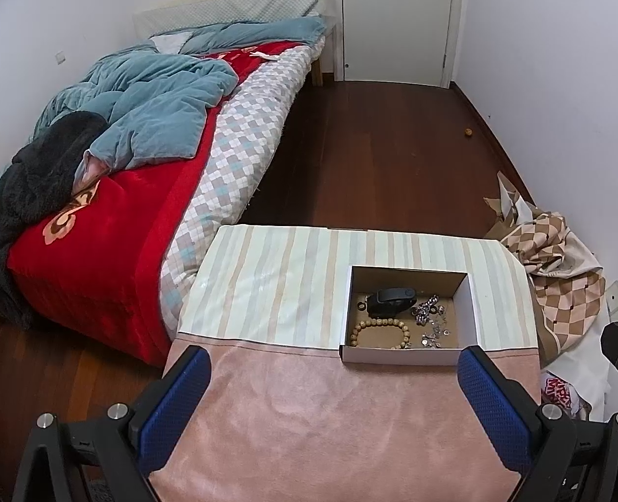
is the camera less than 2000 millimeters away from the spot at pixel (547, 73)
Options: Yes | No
Yes
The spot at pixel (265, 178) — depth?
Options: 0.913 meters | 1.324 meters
1.324 meters
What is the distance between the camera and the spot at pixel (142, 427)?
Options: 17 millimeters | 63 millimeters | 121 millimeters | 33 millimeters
63 millimeters
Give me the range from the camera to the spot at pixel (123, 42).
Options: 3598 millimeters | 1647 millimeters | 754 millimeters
1647 millimeters
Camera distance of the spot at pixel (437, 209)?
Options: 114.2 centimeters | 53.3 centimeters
114.2 centimeters
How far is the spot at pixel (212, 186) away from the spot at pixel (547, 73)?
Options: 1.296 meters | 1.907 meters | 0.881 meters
1.296 meters
